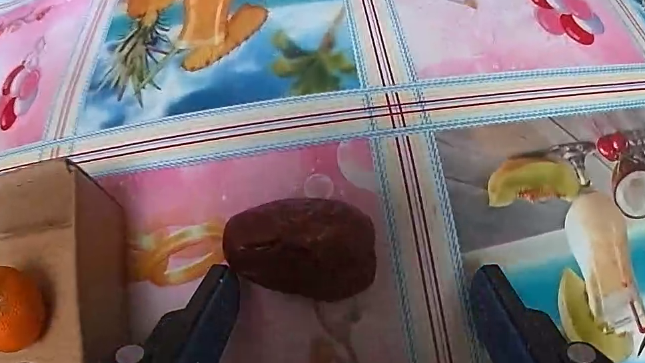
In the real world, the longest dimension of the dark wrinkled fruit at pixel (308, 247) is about 42 mm.
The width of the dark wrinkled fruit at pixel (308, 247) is 27 mm.
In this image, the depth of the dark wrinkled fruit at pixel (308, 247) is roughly 105 mm.
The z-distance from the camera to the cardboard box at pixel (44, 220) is 115 mm.
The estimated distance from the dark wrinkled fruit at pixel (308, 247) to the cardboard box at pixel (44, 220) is 100 mm.
